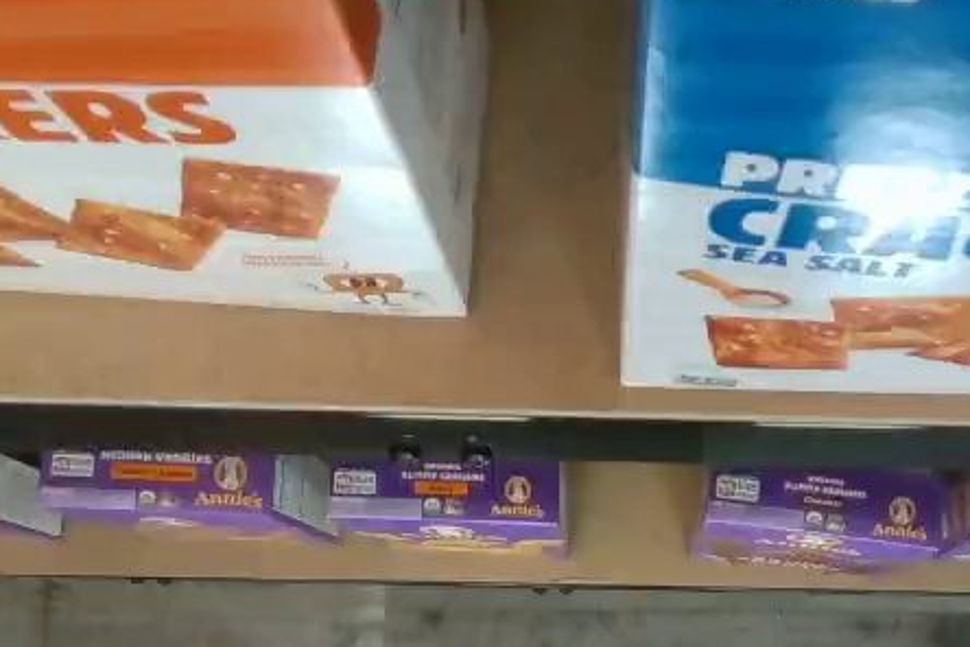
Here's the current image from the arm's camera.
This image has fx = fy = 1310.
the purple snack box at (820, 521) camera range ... 77.0cm.
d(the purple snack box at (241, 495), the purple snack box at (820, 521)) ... 34.2cm.
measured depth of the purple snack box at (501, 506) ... 77.6cm.
